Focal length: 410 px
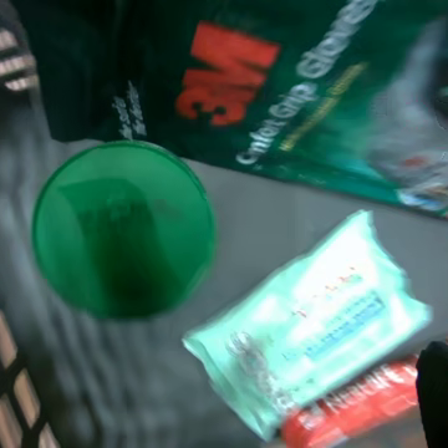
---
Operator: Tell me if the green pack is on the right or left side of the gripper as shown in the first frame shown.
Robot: right
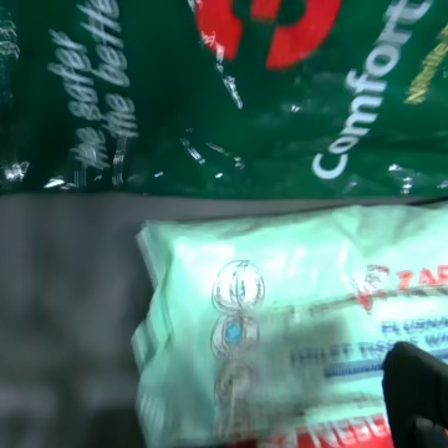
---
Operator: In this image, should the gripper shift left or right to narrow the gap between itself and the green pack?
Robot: right
